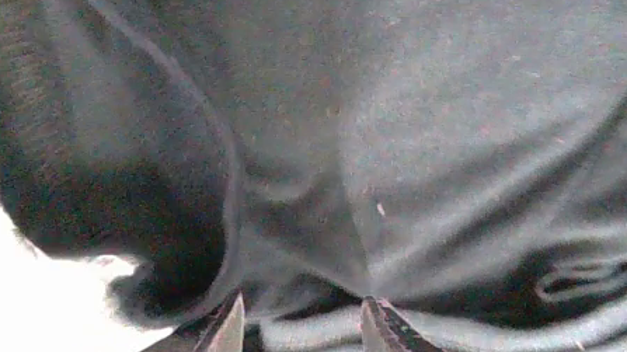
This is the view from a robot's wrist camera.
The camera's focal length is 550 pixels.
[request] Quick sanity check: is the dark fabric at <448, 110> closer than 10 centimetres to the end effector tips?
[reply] yes
